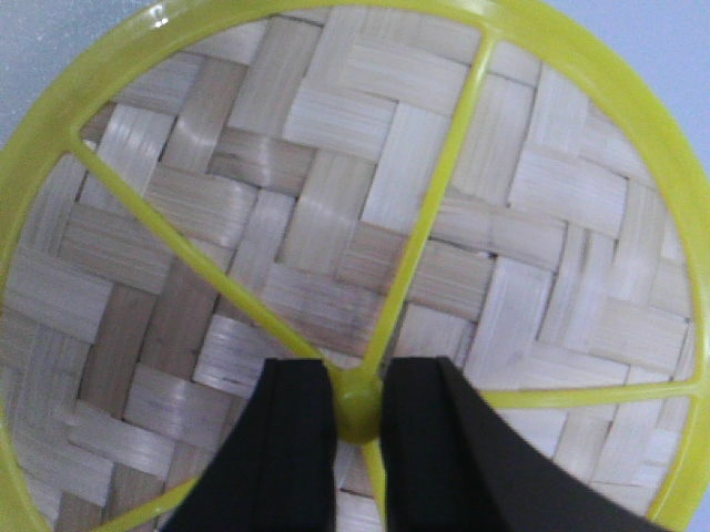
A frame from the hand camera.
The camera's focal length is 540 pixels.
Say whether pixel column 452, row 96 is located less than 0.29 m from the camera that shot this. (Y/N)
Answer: Y.
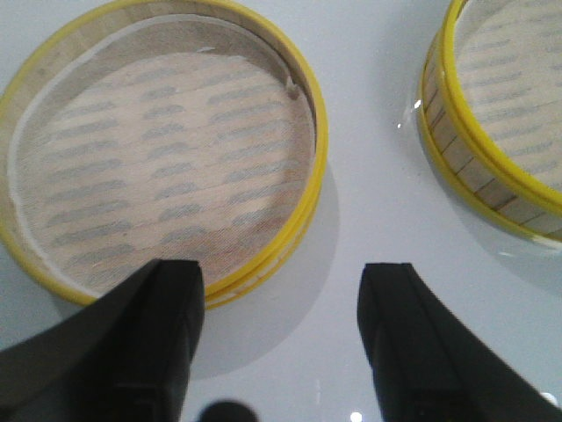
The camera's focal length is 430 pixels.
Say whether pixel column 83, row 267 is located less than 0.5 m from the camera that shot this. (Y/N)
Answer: Y.
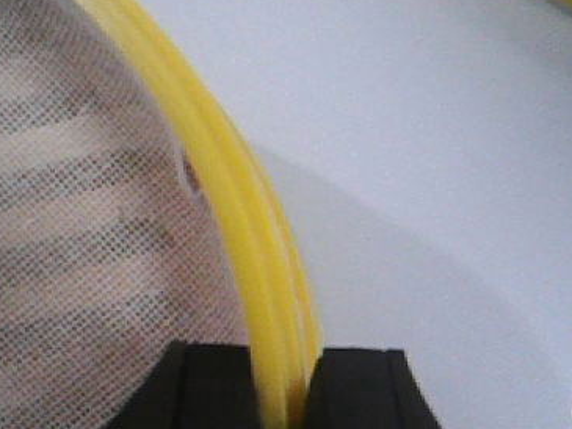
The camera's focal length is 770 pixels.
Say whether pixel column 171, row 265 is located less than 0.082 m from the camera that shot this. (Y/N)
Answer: N.
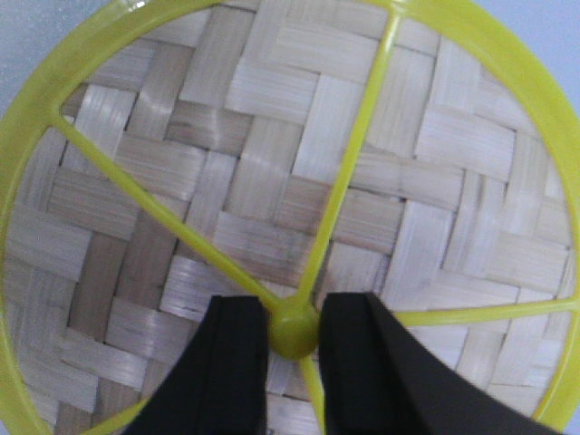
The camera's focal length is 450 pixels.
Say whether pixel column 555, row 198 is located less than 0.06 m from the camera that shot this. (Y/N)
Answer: N.
